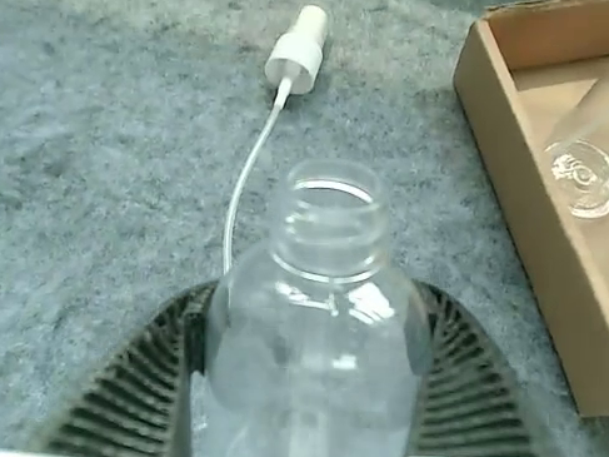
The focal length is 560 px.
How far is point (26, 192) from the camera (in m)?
0.236
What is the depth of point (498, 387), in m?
0.092
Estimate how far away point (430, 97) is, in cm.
26.3
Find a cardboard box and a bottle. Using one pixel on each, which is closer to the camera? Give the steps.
Cardboard box: at (534, 55), depth ≈ 26.1 cm
Bottle: at (318, 334), depth ≈ 11.6 cm
Compare the depths: 11.6 < 26.1
Closer to the camera: bottle
